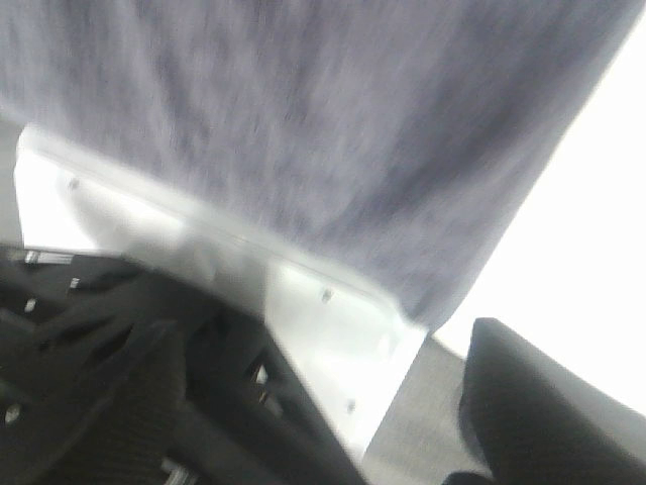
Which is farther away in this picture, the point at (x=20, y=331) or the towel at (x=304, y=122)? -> The point at (x=20, y=331)
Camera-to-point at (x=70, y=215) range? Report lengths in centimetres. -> 53.3cm
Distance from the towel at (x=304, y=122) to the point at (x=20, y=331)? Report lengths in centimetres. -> 29.5cm
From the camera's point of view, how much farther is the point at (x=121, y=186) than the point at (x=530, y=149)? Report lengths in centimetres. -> 31.5cm
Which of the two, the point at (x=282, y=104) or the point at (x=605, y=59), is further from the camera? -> The point at (x=282, y=104)
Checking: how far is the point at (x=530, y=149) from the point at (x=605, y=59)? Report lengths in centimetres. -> 3.5cm
